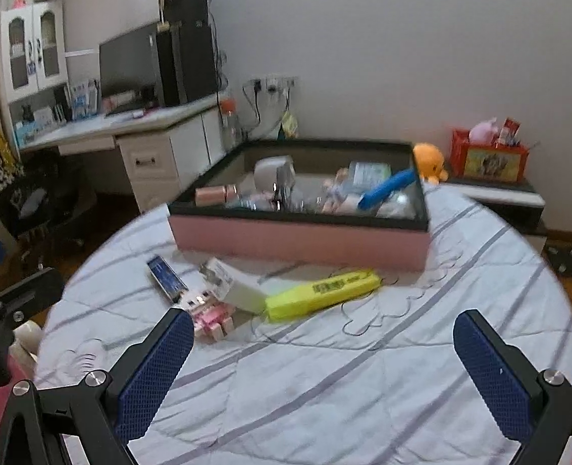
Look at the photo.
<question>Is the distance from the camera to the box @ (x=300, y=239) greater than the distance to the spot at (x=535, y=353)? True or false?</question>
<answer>True.</answer>
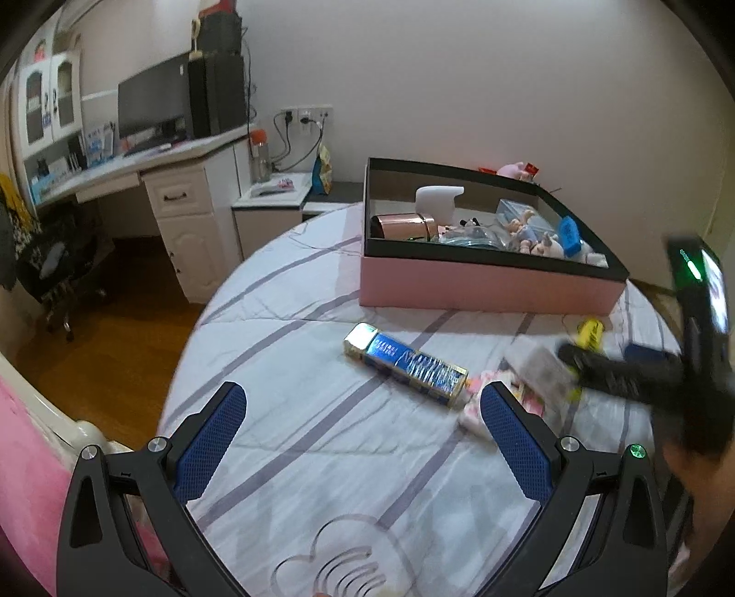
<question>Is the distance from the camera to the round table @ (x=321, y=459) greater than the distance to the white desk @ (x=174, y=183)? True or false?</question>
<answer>False.</answer>
